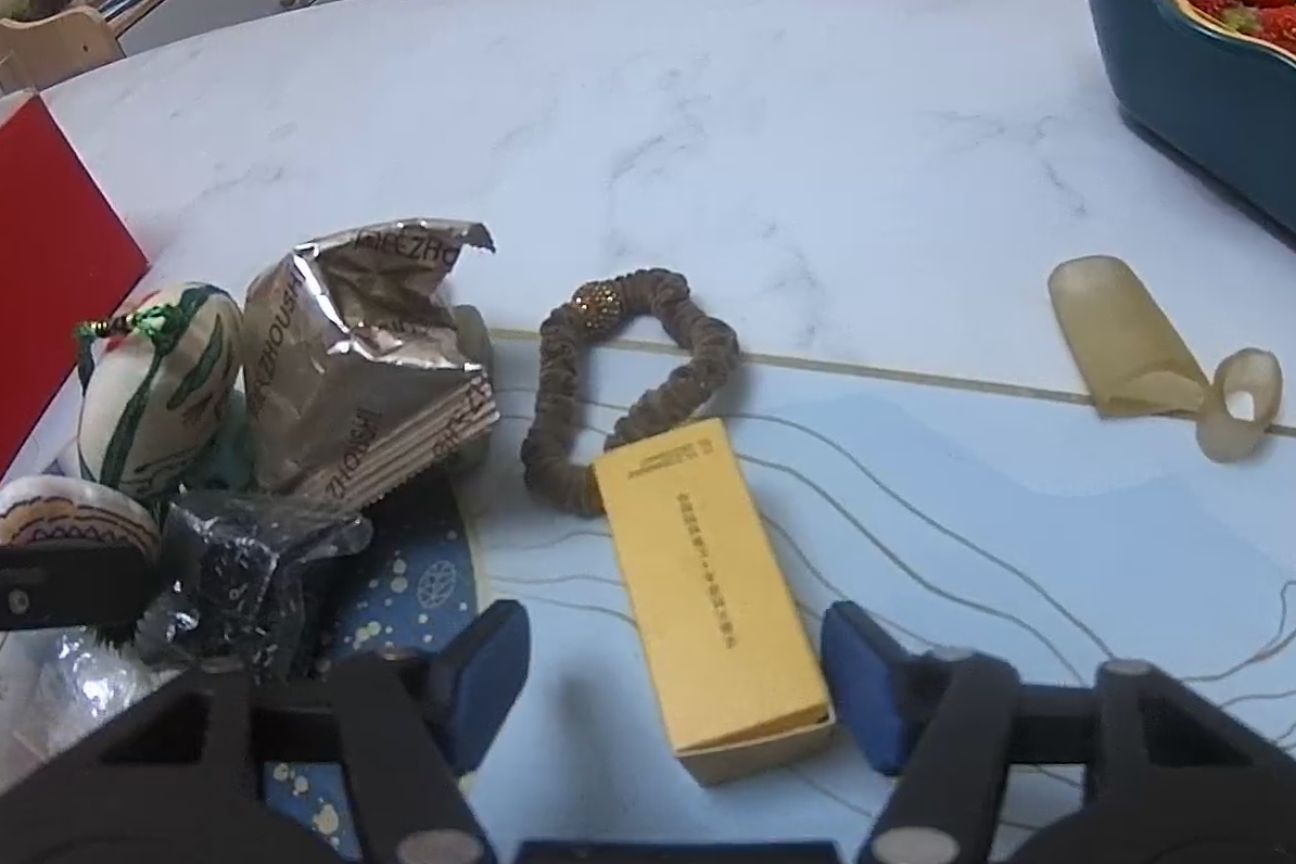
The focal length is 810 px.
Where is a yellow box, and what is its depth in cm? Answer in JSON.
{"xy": [731, 656], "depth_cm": 14.5}
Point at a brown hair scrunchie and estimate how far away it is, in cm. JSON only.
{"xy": [598, 308], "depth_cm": 23.6}
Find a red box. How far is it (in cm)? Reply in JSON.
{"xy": [1, 244], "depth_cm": 24.1}
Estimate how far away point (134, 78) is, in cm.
53.2
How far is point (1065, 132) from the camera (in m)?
0.275
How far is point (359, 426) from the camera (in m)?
0.183
